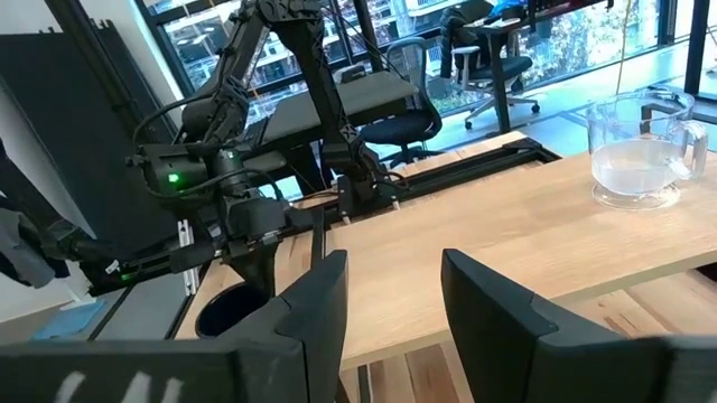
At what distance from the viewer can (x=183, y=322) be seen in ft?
2.020

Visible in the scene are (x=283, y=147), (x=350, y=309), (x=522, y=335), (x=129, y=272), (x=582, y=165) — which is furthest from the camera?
(x=283, y=147)

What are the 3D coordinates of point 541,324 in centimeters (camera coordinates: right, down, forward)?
(3.1, 2.1, 6.3)

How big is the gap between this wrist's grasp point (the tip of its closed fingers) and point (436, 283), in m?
0.212

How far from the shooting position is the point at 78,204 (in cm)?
271.2

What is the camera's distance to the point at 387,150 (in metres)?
3.026

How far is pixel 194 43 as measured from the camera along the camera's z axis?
11.112 ft

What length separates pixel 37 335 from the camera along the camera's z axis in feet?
8.123

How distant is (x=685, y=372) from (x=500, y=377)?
40 mm

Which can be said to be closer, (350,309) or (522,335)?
(522,335)

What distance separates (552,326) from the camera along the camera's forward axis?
62mm

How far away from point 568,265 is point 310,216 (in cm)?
32.2

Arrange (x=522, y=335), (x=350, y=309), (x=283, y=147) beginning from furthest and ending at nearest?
(x=283, y=147) > (x=350, y=309) > (x=522, y=335)

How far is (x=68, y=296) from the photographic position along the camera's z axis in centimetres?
281.1

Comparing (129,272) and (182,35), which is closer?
(129,272)

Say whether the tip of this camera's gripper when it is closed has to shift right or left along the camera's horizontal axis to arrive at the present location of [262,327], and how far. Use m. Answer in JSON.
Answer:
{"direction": "left", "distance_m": 0.028}

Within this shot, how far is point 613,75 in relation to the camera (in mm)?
3617

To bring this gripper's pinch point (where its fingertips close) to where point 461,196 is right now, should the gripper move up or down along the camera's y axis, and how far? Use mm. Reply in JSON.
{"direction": "up", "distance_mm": 26}

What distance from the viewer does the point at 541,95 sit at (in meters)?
3.723

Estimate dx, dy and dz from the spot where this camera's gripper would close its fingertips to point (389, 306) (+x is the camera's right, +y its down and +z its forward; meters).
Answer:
(0.009, 0.067, 0.193)

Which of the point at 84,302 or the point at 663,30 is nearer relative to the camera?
the point at 84,302

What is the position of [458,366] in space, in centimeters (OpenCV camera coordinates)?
(10.2, 18.0, 39.7)

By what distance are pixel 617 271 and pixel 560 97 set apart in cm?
392.4

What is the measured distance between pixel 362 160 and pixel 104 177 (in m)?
2.960

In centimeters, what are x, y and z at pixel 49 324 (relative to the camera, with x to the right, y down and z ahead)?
(-225.6, 86.6, 257.1)

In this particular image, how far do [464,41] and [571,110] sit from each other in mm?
1174

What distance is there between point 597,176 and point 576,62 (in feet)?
13.293
